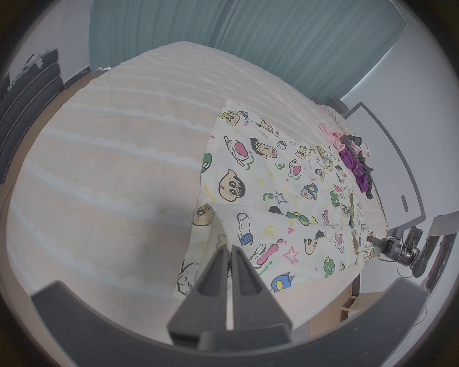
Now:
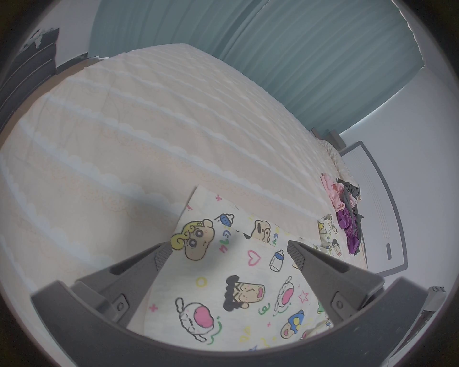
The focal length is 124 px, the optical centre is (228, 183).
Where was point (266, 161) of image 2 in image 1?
[265, 103]
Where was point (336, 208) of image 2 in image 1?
[337, 148]
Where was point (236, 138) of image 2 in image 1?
[242, 91]
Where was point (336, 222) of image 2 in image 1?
[338, 158]
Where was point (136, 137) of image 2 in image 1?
[187, 87]
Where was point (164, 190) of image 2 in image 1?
[209, 103]
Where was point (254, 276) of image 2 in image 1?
[267, 143]
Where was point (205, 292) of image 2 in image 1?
[239, 139]
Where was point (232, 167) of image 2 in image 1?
[243, 101]
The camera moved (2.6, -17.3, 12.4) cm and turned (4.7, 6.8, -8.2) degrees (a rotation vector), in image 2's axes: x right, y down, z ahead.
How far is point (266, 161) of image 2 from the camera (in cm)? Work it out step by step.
In image 1: (265, 103)
Lens distortion: too large to triangulate
Estimated depth ≈ 27.9 cm
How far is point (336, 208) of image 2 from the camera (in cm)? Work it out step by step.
In image 1: (337, 148)
Lens distortion: too large to triangulate
Estimated depth ≈ 45.6 cm
